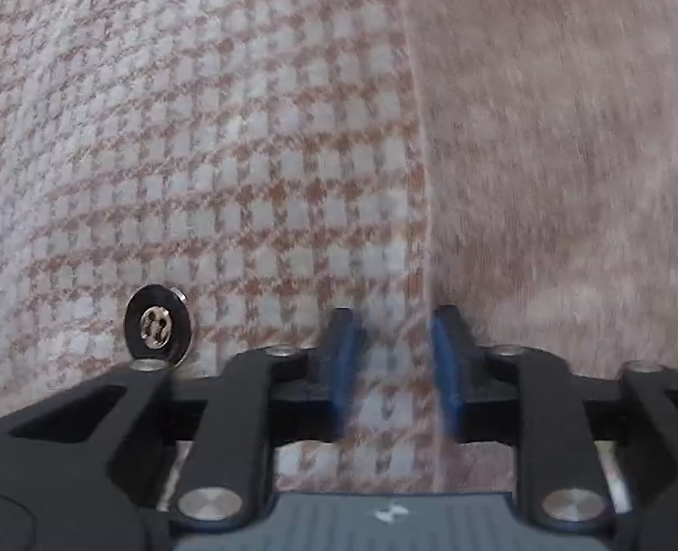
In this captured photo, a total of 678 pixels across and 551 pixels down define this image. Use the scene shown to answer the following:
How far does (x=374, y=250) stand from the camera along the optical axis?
0.145 m

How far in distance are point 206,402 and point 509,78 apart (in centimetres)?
11.8

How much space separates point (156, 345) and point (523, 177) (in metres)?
0.110

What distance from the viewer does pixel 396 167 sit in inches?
5.82

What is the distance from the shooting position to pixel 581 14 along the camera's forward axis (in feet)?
0.484

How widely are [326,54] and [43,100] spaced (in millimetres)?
130

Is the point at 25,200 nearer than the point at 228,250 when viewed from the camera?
No

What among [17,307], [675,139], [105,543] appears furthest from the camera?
[17,307]

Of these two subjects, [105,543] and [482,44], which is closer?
[105,543]

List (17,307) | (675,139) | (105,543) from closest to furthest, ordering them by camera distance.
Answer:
(105,543) < (675,139) < (17,307)

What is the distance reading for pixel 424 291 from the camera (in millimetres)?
140

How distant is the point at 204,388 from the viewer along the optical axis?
3.54 inches

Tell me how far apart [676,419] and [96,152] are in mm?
185

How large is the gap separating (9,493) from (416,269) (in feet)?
0.338

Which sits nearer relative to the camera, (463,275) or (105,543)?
(105,543)

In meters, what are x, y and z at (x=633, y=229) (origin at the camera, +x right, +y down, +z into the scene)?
(0.071, -0.010, 0.136)

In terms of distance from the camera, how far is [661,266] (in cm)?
13.2

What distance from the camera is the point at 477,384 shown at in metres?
0.093

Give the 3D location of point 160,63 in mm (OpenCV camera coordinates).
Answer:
(-60, -67, 187)

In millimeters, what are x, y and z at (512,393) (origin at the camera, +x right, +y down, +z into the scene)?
(26, 18, 89)

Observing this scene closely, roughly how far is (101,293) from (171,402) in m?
0.108

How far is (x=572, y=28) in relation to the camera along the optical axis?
0.148 m

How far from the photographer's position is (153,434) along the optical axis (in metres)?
0.082
